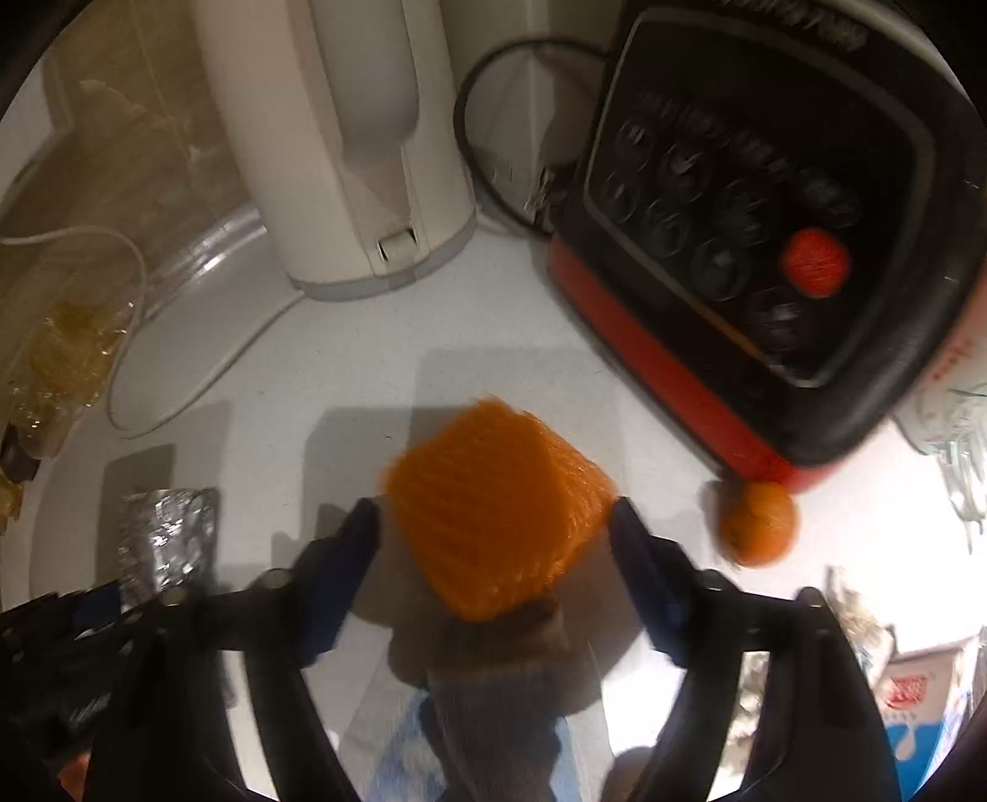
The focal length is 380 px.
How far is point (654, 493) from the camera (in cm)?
14.6
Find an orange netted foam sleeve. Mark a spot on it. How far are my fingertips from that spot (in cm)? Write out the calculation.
Where the fingertips would meet: at (495, 511), depth: about 12.9 cm
Orange netted foam sleeve: at (498, 505), depth: about 11.4 cm
Forward = object depth - fingertip depth = 11.4 - 12.9 = -1.5 cm
Right of the fingertips: about 0.1 cm
Down from the fingertips: about -0.6 cm
Straight-line distance = sqrt(forward^2 + right^2 + down^2) = sqrt((-1.5)^2 + 0.1^2 + (-0.6)^2) = 1.6 cm
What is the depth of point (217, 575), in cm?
13.7
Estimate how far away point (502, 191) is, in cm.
21.8
